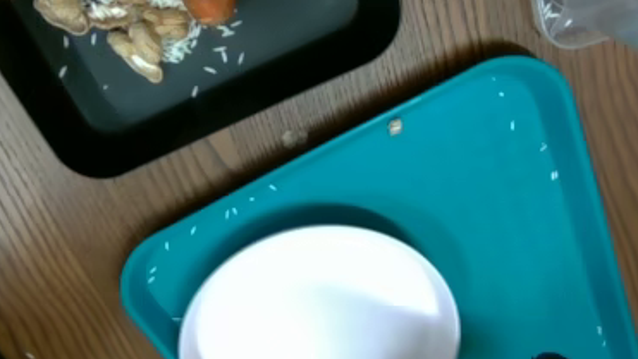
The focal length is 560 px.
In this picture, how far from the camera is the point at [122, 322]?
Depth: 36.7 centimetres.
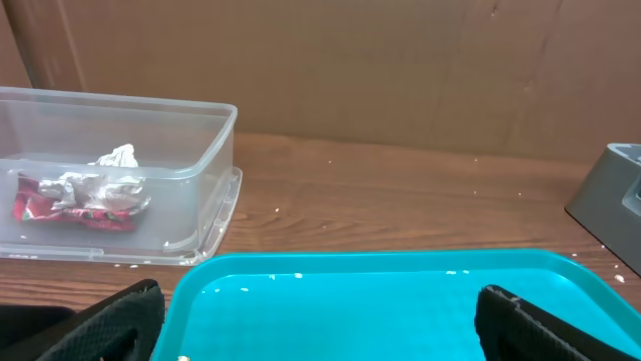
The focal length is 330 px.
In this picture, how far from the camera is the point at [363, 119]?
Depth: 59.9 centimetres.
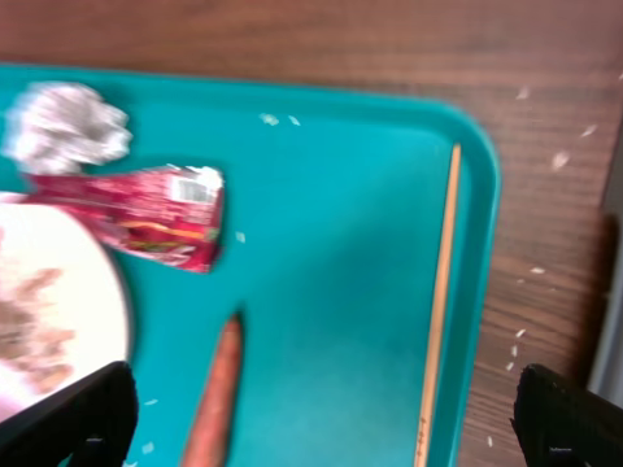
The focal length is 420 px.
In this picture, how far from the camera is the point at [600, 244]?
Depth: 23.4 centimetres.
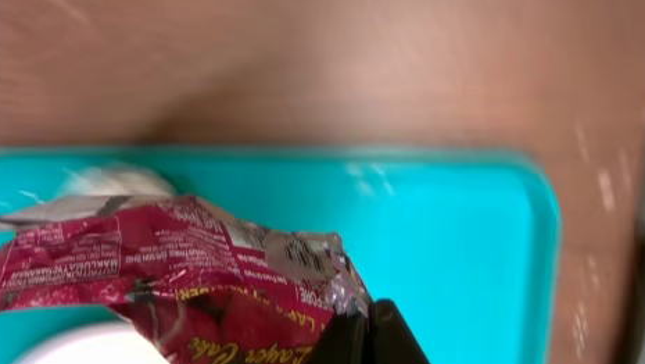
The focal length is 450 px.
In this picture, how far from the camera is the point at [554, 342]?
Depth: 35.0 centimetres.
